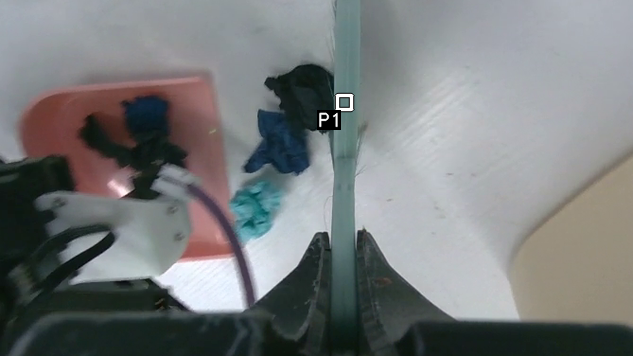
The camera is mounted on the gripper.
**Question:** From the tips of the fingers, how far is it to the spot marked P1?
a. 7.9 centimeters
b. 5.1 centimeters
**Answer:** b

